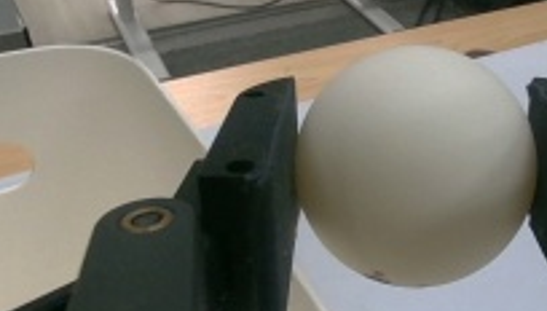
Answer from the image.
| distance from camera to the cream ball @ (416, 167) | 93mm |
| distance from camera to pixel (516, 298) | 315mm |
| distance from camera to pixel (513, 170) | 94mm |
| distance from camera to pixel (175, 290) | 64mm |
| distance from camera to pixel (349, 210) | 98mm |
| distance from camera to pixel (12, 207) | 266mm |
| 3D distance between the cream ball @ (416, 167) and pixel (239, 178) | 31mm |
